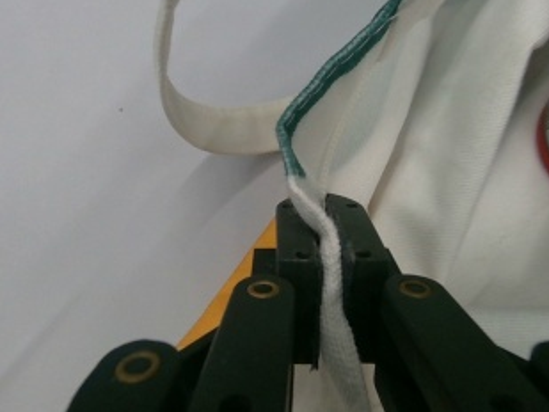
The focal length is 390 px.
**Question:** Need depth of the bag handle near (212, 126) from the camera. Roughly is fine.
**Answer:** Somewhere near 16 centimeters.

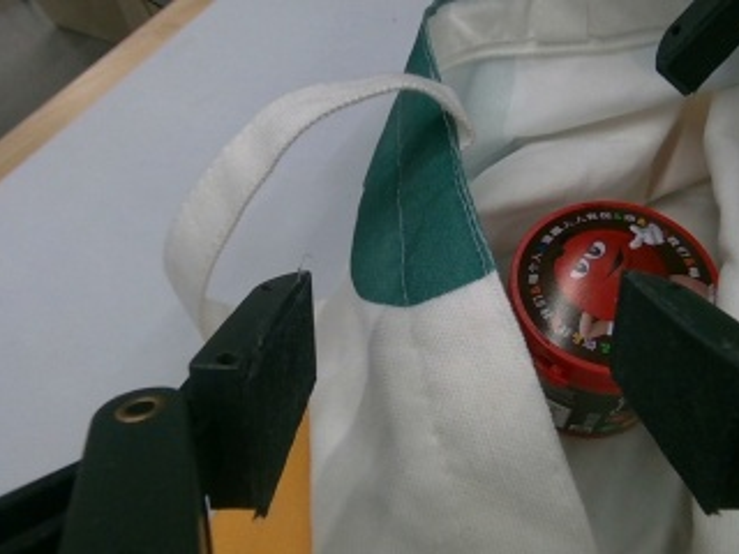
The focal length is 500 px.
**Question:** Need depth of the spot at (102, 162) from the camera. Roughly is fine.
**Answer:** Somewhere near 35 centimeters.

